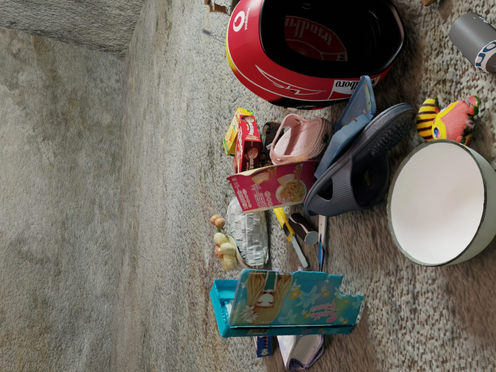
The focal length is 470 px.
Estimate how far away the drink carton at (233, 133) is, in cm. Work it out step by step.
Edges: (248, 109), (226, 154)
True size across the view ~ 13.2 cm
Size in pixels = sqrt((248 - 226)**2 + (154 - 109)**2) = 50 px
Distance from the camera = focal length * true size / size in pixels = 470 * 13.2 / 50 = 124.1 cm
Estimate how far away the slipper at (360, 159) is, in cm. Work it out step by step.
Edges: (411, 105), (310, 215)
True size across the view ~ 22.8 cm
Size in pixels = sqrt((411 - 310)**2 + (215 - 105)**2) = 149 px
Distance from the camera = focal length * true size / size in pixels = 470 * 22.8 / 149 = 71.9 cm
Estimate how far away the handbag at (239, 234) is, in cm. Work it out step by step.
Edges: (235, 197), (235, 269)
True size across the view ~ 16.3 cm
Size in pixels = 269 - 197 = 72 px
Distance from the camera = focal length * true size / size in pixels = 470 * 16.3 / 72 = 106.4 cm
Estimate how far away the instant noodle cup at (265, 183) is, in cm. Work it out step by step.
Edges: (226, 178), (316, 162)
True size across the view ~ 17.5 cm
Size in pixels = sqrt((316 - 226)**2 + (178 - 162)**2) = 91 px
Distance from the camera = focal length * true size / size in pixels = 470 * 17.5 / 91 = 90.4 cm
